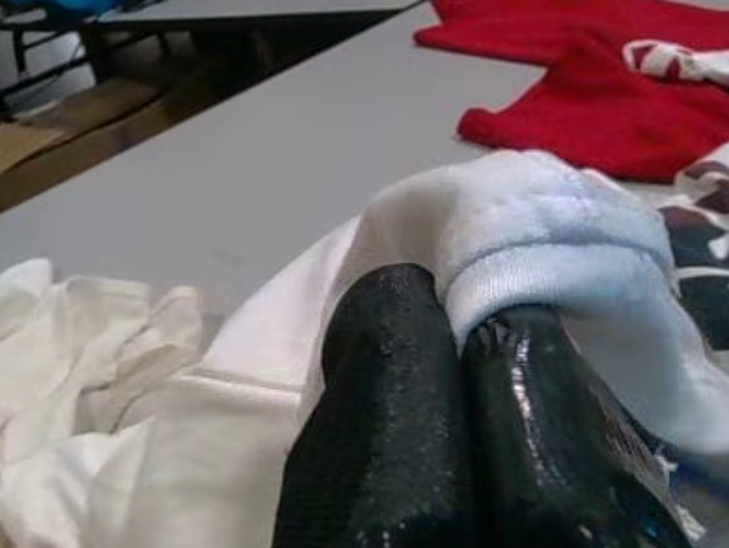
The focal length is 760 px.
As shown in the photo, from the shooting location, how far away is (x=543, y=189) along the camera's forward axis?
8.4 cm

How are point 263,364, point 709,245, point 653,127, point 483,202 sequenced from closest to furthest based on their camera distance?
point 483,202 → point 263,364 → point 709,245 → point 653,127

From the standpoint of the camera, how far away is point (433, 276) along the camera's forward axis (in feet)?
0.293

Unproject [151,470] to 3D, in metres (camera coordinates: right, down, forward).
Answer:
(-0.054, 0.050, 0.193)

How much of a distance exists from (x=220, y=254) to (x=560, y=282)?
1.382 ft

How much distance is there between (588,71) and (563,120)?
64mm

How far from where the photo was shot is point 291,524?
0.207 ft

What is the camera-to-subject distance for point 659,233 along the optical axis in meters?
0.090

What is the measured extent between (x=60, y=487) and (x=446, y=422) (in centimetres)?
17.6

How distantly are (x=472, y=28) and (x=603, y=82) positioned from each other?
246mm

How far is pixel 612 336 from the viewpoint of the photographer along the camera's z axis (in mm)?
91

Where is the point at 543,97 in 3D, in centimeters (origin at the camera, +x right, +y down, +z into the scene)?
(14.0, -13.8, 58.3)

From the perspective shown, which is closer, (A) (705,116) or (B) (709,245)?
(B) (709,245)

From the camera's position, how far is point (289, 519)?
2.51 inches

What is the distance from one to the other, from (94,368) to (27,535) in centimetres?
18.3

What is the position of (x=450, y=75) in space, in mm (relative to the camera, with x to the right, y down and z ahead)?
(79, -184, 691)

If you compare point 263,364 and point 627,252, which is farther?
point 263,364

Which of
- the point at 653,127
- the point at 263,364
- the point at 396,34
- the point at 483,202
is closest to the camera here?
the point at 483,202

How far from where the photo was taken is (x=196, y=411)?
0.638 ft

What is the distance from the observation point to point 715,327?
0.270 m

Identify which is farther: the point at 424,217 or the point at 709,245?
the point at 709,245

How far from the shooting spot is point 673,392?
104 mm

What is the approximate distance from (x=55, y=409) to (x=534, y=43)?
1.830 feet
